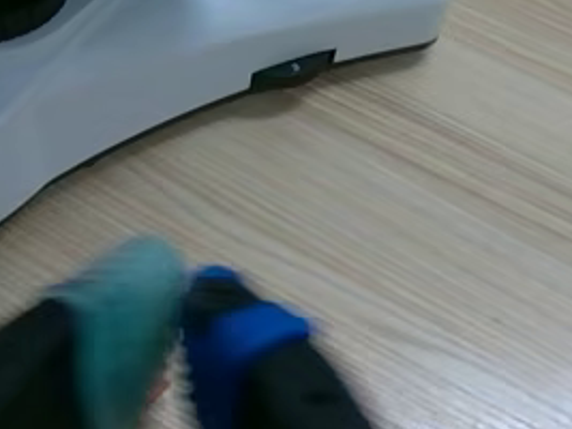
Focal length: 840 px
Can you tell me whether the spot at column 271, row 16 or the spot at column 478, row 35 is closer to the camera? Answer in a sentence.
That would be the spot at column 271, row 16.

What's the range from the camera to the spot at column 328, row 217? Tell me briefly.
35.5 centimeters, roughly.

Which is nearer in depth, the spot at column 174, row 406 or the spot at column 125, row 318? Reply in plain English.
The spot at column 125, row 318, by the look of it.

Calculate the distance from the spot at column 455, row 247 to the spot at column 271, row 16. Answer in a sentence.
The distance is about 12.3 centimeters.

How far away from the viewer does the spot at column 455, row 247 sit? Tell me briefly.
About 35.6 centimeters from the camera.

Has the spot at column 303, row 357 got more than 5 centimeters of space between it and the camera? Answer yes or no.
Yes

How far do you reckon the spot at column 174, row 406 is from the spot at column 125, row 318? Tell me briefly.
Estimated: 18.9 centimeters.

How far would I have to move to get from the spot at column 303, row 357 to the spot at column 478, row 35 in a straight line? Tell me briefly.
37.0 centimeters

